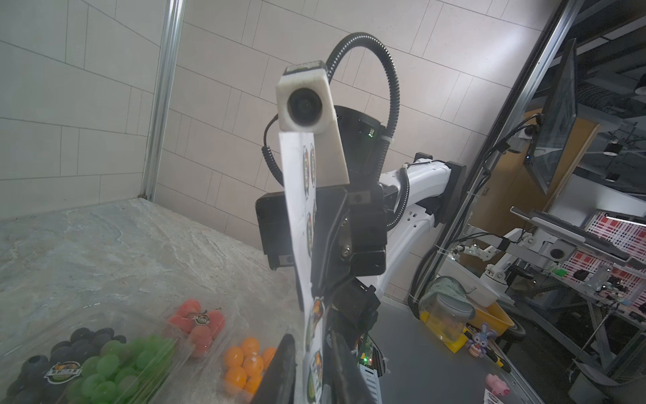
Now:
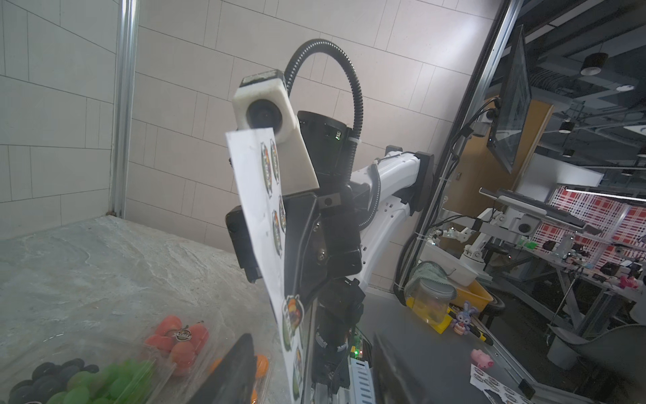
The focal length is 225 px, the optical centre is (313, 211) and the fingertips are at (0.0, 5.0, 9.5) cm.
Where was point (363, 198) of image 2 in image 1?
[390, 200]
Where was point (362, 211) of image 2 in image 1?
[389, 212]
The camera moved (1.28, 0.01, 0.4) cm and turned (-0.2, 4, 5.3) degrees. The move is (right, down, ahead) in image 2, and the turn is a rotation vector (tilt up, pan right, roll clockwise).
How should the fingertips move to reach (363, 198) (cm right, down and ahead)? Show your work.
Same point in image 1: (390, 200)
Lens distortion: small
Corrected for the turn = (390, 200) rotated by (0.2, -4, -5.3) degrees = (372, 193)
Shift in x = 372 - 363 = 9 px, too small to triangulate
Depth ≈ 30.4 cm
Right of the camera = (x - centre x) · depth / focal length = (363 - 313) · 30.4 / 225 = 6.8 cm
Down from the camera = (y - centre y) · depth / focal length = (198 - 211) · 30.4 / 225 = -1.8 cm
Offset = (right, down, depth) - fingertips = (6.8, -1.8, 30.4) - (0.0, 5.0, 9.5) = (6.8, -6.8, 20.9) cm
Between the fingers? no
